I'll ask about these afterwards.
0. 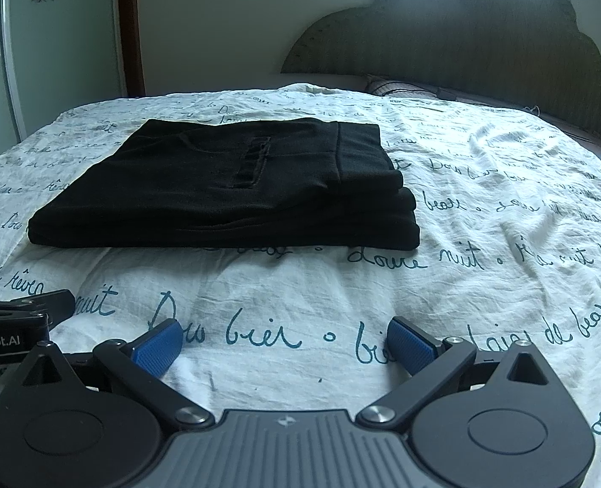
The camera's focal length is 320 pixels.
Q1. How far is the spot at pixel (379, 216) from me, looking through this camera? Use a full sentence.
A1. The distance between the lens and the spot at pixel (379, 216) is 19.5 cm.

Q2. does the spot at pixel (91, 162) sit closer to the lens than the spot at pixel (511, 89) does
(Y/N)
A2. Y.

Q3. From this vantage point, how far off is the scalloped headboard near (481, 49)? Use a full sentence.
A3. The scalloped headboard near (481, 49) has a depth from the camera of 102.1 cm.

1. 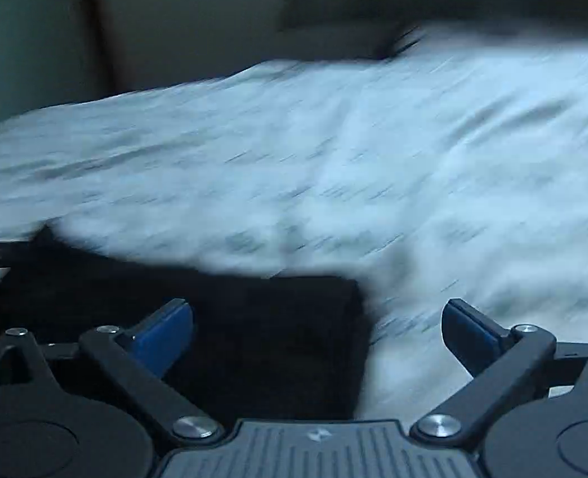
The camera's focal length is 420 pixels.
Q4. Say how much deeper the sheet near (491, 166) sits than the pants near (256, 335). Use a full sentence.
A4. The difference in camera distance, the sheet near (491, 166) minus the pants near (256, 335), is 8.9 cm.

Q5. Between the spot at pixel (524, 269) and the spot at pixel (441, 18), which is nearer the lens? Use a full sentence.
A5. In the depth comparison of the spot at pixel (441, 18) and the spot at pixel (524, 269), the closer one is the spot at pixel (524, 269).

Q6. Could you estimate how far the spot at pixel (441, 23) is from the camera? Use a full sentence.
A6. The camera is separated from the spot at pixel (441, 23) by 94.7 cm.

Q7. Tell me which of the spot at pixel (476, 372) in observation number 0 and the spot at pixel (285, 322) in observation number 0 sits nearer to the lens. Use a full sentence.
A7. Of the spot at pixel (476, 372) in observation number 0 and the spot at pixel (285, 322) in observation number 0, the camera is closer to the spot at pixel (476, 372) in observation number 0.

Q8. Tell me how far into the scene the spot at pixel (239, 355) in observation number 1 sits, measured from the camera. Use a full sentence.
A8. Relative to the camera, the spot at pixel (239, 355) in observation number 1 sits at a depth of 17.4 cm.

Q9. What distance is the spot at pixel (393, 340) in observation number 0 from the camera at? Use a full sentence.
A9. The depth of the spot at pixel (393, 340) in observation number 0 is 13.2 cm.

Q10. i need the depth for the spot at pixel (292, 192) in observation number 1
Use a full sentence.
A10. Seen from the camera, the spot at pixel (292, 192) in observation number 1 lies at a depth of 29.6 cm.

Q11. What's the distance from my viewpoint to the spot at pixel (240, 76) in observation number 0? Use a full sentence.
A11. Judging by eye, the spot at pixel (240, 76) in observation number 0 is 129.4 cm from the camera.

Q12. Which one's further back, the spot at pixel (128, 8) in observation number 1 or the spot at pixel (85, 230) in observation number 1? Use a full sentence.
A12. Of the spot at pixel (128, 8) in observation number 1 and the spot at pixel (85, 230) in observation number 1, the more remote from the camera is the spot at pixel (128, 8) in observation number 1.

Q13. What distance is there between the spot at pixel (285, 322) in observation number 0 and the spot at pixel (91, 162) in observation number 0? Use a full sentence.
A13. The segment joining the spot at pixel (285, 322) in observation number 0 and the spot at pixel (91, 162) in observation number 0 has a length of 31.2 cm.

